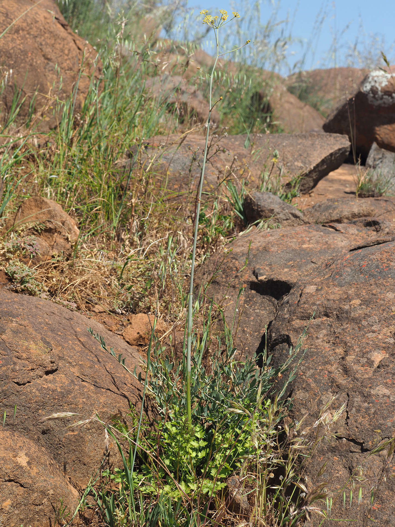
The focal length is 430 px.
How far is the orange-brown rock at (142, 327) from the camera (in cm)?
258.2
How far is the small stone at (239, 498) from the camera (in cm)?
165.5
